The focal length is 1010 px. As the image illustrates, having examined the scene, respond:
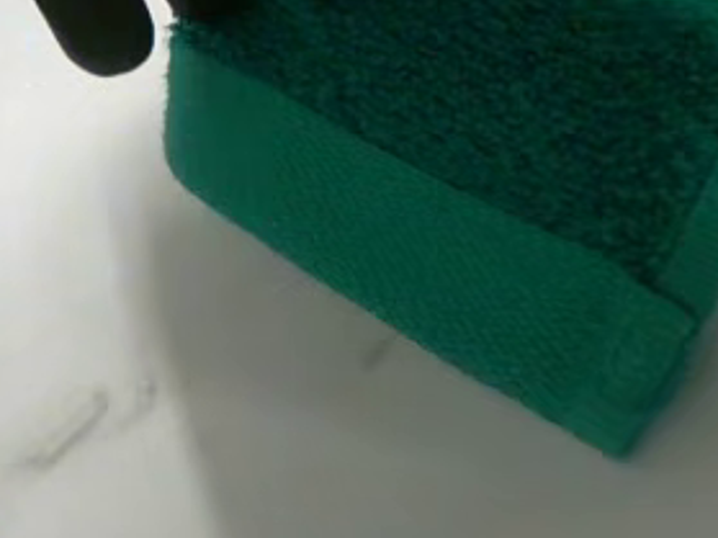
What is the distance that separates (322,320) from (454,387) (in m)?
0.028

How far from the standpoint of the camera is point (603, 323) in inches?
4.68

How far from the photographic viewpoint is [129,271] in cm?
18.8

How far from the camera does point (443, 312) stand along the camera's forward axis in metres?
0.134

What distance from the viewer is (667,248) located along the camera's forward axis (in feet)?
0.380

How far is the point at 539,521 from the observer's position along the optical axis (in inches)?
4.67

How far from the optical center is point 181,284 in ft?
0.584

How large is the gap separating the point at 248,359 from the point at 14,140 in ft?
0.385

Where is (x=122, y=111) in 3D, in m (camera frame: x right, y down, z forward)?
(-0.053, -0.036, 0.230)

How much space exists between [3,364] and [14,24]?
0.480 ft

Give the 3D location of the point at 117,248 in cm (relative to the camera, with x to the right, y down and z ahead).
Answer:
(-4.5, -0.4, 19.5)

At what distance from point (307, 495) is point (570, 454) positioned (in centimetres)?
3.5

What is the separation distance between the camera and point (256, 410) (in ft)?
0.492

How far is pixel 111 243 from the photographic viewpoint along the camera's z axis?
19.6 cm

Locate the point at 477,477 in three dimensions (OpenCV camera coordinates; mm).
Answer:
(15, 25, 126)

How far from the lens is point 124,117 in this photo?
22.8cm
